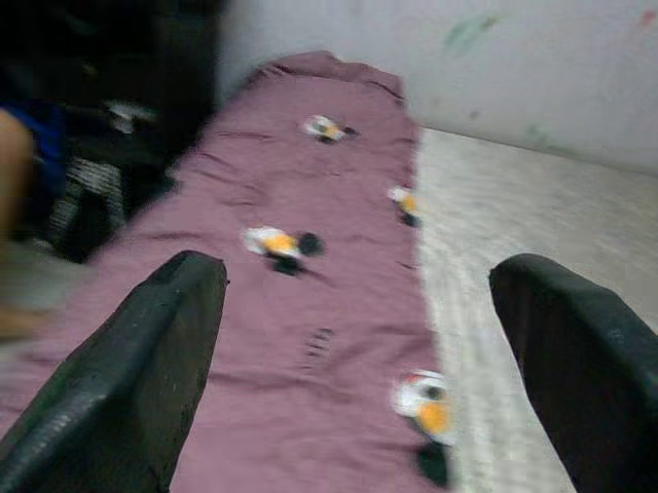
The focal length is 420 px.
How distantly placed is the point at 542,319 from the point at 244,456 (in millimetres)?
402

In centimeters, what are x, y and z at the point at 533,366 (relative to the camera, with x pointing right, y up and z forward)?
(4.2, -2.5, 8.5)

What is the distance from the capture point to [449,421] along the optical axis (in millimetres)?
485

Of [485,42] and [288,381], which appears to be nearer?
[288,381]

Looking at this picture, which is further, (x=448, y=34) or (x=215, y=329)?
(x=448, y=34)

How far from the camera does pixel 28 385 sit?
44.7 centimetres

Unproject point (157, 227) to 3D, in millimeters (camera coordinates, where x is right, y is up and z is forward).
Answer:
(-278, 26, 690)

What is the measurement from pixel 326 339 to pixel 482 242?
1.427 ft

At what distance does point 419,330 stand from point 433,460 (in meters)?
0.175

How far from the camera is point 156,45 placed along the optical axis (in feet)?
3.018

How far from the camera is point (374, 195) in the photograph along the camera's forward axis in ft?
2.750

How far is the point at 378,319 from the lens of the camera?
0.579m

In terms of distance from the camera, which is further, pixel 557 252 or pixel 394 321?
pixel 557 252

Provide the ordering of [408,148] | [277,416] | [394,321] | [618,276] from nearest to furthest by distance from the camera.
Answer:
[277,416]
[394,321]
[618,276]
[408,148]

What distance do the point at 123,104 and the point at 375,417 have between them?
92.9cm

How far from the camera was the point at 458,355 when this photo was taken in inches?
23.16

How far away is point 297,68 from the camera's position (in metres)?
1.167

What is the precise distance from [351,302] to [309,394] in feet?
0.533

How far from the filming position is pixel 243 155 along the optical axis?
34.98 inches

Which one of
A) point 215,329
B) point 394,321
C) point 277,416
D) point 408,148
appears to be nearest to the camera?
point 215,329

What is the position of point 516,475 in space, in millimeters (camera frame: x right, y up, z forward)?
(209, -256, 465)

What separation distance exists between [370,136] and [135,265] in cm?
65.7

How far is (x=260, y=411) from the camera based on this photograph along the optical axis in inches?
17.82
